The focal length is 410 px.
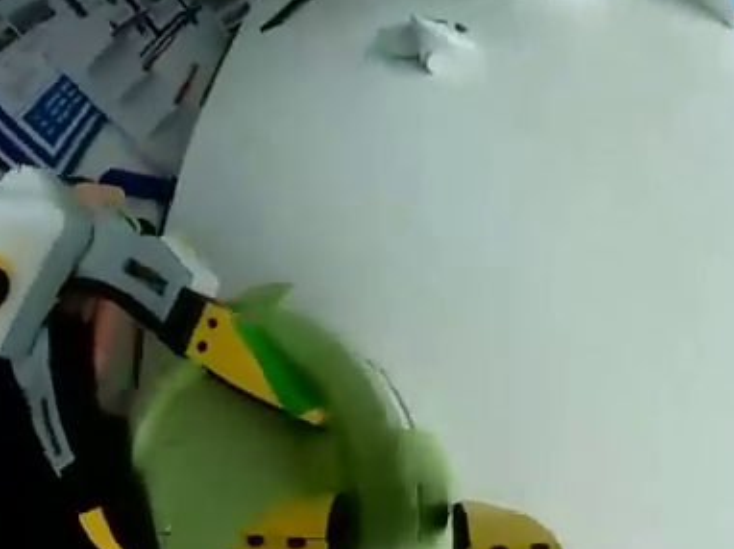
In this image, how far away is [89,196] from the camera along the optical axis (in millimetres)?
157

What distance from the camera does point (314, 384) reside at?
0.137m

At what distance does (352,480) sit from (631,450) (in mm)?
123

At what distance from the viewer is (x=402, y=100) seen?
1.151 ft

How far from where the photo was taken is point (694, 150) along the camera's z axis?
7.62 inches

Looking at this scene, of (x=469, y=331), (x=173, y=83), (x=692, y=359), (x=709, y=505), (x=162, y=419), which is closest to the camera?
(x=709, y=505)

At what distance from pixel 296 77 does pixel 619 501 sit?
559 millimetres

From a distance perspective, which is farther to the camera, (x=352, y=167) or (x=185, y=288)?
(x=352, y=167)

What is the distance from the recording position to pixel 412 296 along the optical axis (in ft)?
0.764

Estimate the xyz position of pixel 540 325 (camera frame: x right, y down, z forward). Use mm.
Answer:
(86, 25, 189)

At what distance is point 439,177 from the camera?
0.275m

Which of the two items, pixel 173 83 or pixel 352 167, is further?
pixel 173 83

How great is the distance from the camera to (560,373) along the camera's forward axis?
0.172 m

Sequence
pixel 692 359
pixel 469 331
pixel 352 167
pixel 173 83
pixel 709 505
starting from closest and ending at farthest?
pixel 709 505, pixel 692 359, pixel 469 331, pixel 352 167, pixel 173 83

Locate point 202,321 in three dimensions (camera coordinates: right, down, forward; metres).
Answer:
(-0.058, 0.016, 0.136)

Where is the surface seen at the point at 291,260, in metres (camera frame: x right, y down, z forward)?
(-0.056, -0.011, 0.298)

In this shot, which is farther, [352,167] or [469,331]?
[352,167]

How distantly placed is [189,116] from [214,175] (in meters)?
2.345

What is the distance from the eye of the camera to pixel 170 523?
0.142m

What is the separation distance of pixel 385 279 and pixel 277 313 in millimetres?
104

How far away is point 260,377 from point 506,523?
0.088 meters

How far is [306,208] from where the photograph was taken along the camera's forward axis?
324mm

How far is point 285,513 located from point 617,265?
0.630 feet
